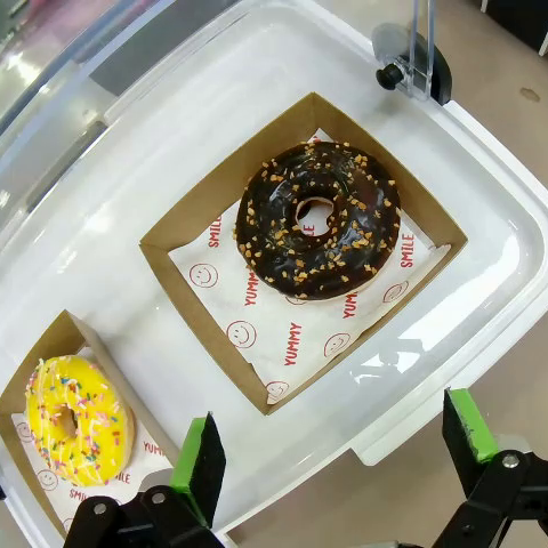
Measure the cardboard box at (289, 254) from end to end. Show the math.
Real size ≈ 15.3 cm
Edge pixels: (195, 334), (399, 162)
Size in pixels = √((399 − 195)² + (334 − 162)²) = 267 px
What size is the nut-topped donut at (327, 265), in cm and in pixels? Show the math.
Real size ≈ 8.9 cm
Edge pixels: (273, 287), (363, 152)
Size in pixels = √((363 − 273)² + (287 − 152)²) = 162 px
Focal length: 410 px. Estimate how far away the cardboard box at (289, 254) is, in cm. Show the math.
Depth = focal length × real size ÷ size in pixels = 410 × 15.3 ÷ 267 = 23.5 cm
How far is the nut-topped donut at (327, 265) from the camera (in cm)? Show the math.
Depth = focal length × real size ÷ size in pixels = 410 × 8.9 ÷ 162 = 22.5 cm
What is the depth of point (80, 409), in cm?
22.4
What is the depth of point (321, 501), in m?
0.230
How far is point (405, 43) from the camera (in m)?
0.190
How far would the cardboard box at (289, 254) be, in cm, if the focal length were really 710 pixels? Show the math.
Depth = focal length × real size ÷ size in pixels = 710 × 15.3 ÷ 267 = 40.7 cm
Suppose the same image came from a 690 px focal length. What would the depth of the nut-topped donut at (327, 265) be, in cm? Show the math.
Depth = focal length × real size ÷ size in pixels = 690 × 8.9 ÷ 162 = 37.9 cm
